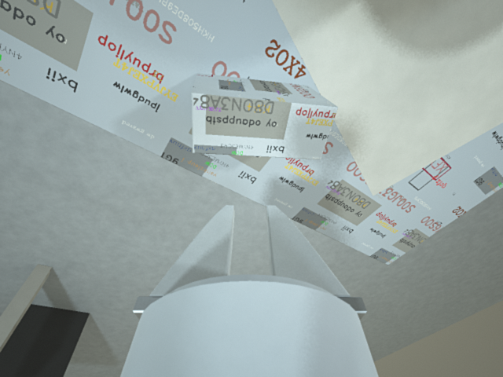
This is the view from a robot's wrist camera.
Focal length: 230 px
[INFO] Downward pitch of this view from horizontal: 53°
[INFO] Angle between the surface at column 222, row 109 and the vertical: 90°
